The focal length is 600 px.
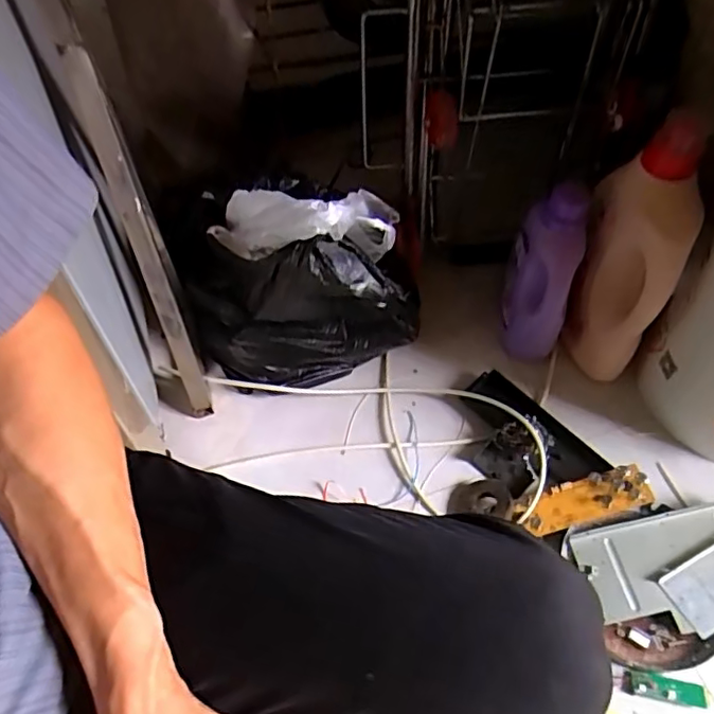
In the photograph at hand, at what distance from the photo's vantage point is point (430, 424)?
2.882 feet

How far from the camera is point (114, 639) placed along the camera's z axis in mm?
320

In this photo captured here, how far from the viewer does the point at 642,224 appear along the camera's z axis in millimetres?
750

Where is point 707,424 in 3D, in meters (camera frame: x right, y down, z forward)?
(0.464, 0.089, 0.798)

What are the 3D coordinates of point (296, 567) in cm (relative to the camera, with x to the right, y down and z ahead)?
(-3.6, 12.4, 35.6)

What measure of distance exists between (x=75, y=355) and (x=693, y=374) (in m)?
0.74

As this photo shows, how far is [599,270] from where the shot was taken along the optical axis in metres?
0.83

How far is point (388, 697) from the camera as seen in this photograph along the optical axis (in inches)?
13.18

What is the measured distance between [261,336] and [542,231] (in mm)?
402

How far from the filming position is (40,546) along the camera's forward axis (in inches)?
13.26

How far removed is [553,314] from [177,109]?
0.61m

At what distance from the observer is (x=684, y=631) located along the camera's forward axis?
0.70 meters

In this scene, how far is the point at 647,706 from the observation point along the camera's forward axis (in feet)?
2.21

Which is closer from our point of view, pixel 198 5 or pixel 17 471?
pixel 17 471

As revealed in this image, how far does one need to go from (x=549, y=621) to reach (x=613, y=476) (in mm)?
493

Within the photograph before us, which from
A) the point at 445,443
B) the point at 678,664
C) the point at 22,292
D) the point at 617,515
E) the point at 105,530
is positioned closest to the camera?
the point at 22,292

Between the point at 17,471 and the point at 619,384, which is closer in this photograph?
the point at 17,471

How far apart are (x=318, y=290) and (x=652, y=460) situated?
0.52m

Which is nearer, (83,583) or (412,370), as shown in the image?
(83,583)

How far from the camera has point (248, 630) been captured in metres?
0.35

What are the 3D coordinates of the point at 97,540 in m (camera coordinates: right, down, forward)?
(-0.144, 0.102, 0.334)

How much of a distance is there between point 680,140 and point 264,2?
0.55 meters

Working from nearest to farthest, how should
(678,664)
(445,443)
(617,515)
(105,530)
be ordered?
(105,530)
(678,664)
(617,515)
(445,443)
